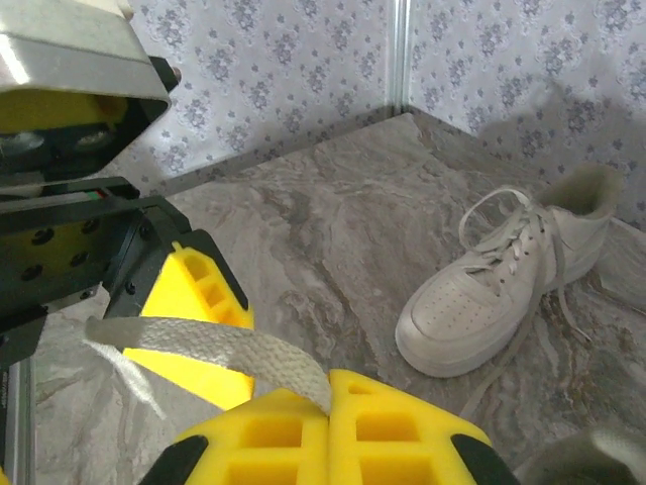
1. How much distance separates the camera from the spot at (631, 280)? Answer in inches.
17.4 in.
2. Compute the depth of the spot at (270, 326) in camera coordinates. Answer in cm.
43.5 cm.
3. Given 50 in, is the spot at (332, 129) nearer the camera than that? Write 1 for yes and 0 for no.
1
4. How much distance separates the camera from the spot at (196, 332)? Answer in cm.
7.8 cm.
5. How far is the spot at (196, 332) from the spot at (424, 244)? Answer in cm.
46.4 cm.
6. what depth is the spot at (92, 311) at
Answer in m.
0.470 m.
